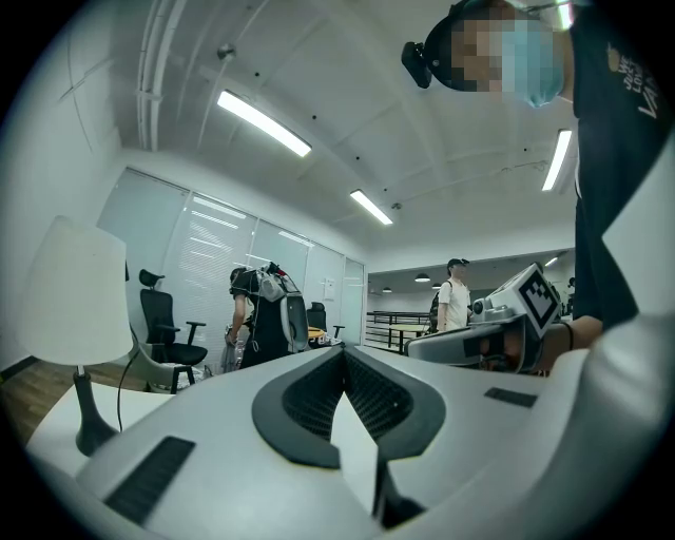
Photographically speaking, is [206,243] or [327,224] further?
[327,224]

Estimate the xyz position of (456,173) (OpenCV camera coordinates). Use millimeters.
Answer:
(2368, -1932, 2476)

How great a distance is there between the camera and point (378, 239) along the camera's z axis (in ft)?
15.267

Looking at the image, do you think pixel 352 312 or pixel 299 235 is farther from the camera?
pixel 352 312

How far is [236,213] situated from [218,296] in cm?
124.5

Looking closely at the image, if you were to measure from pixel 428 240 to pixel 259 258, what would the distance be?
3.899 metres

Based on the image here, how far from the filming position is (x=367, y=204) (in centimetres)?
256.9

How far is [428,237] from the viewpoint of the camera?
3807 millimetres

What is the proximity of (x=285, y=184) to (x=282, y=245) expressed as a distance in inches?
48.59

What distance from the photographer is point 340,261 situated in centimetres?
368.4

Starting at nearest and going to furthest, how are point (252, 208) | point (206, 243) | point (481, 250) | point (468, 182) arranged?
point (206, 243) → point (252, 208) → point (468, 182) → point (481, 250)

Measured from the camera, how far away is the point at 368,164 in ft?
8.795

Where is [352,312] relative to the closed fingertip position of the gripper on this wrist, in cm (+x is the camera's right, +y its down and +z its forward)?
(35.2, 102.4, 374.1)

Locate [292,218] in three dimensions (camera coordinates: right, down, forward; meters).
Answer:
(-0.854, -0.949, 2.843)

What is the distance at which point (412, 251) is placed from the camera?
13.046 ft

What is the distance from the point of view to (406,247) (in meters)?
4.099

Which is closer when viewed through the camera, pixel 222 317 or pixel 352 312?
pixel 222 317

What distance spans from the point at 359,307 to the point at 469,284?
18.273 feet

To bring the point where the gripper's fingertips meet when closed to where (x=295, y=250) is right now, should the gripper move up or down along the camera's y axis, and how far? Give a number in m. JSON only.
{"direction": "up", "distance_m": 0.396}

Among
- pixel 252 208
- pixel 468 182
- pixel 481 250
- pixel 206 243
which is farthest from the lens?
pixel 481 250

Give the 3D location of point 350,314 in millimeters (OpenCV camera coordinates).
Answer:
(303, 1111, 3781)

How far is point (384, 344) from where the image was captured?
3962 millimetres

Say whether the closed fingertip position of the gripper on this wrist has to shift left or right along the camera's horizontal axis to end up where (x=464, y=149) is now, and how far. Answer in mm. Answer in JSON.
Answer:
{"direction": "right", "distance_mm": 2204}

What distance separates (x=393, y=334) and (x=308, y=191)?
421.5 centimetres

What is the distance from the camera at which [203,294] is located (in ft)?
5.440

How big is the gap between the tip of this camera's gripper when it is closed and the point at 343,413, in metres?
0.451

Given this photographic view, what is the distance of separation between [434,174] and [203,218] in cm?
406.9
